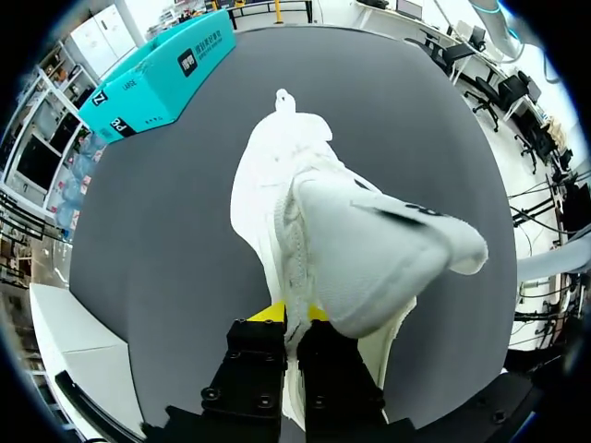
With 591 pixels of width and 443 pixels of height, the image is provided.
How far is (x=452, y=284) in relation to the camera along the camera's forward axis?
0.185m

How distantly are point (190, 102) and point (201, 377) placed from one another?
48.2 centimetres

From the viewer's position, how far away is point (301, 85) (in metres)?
0.295

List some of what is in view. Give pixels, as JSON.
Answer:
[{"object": "shoe", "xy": [342, 232]}, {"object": "shoebox", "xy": [156, 83]}]

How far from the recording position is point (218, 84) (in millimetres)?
318

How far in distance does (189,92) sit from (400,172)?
42.9 cm

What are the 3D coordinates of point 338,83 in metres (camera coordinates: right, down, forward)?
(0.086, -0.274, 0.294)

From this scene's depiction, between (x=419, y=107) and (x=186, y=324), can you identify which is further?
(x=419, y=107)

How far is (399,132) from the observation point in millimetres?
253

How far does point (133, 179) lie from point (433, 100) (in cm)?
64.2

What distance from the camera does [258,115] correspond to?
0.274 meters

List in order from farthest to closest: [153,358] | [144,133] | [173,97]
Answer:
[144,133] → [173,97] → [153,358]

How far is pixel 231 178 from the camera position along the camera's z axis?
24.2 cm

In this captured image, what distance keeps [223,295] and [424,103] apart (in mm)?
490

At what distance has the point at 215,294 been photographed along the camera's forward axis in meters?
0.202

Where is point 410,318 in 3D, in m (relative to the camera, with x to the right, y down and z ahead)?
(0.136, 0.108, 0.180)

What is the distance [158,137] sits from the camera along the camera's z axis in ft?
0.933

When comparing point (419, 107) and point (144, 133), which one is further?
point (144, 133)
